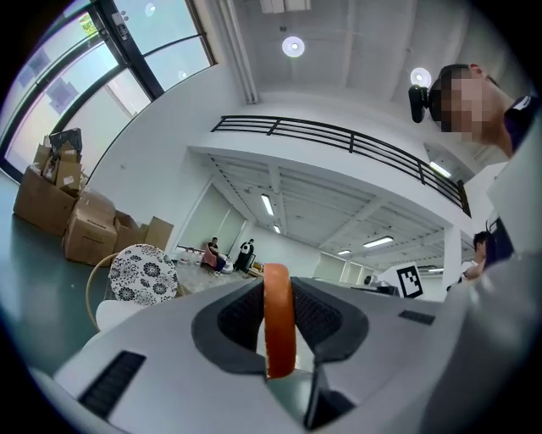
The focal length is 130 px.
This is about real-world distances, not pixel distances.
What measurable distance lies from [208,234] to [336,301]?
450.3 centimetres

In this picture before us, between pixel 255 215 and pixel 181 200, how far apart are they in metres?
3.603

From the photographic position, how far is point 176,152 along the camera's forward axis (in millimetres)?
2094

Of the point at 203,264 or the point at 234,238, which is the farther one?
the point at 234,238

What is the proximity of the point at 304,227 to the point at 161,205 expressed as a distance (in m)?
4.425

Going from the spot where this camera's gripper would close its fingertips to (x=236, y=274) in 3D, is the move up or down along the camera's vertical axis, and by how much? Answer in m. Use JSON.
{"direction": "down", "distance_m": 2.184}

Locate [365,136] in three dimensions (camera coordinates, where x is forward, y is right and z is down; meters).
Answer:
(1.905, 1.789, -1.557)

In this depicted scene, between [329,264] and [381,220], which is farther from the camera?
[329,264]

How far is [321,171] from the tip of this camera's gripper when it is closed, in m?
1.818

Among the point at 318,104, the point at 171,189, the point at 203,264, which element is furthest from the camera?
the point at 203,264

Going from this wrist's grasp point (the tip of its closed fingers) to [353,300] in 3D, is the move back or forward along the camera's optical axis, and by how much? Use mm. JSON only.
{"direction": "back", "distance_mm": 46}

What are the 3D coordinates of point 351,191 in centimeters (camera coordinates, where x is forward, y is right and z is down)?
(206.1, 140.2, -44.1)

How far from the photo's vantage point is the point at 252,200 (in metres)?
4.442

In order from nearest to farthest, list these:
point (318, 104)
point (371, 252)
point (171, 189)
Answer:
point (171, 189), point (318, 104), point (371, 252)

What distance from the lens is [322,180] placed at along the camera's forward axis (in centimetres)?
213.8

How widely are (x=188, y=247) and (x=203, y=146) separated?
2.742 m

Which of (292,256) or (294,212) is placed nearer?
(294,212)

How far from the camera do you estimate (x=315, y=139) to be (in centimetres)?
200.1

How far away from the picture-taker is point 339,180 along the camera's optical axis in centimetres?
163.9

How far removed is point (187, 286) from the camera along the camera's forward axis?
212.6 cm

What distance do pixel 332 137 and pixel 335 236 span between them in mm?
3064

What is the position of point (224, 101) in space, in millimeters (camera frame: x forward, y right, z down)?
(2528, -1235, -2988)

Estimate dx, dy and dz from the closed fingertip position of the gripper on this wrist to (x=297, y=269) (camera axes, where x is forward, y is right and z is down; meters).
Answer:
(5.558, 1.163, 2.446)

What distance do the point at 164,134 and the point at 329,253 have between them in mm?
7293

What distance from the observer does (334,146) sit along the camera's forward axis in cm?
190.4

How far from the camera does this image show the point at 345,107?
233.8 cm

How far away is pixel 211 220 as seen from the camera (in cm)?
392.5
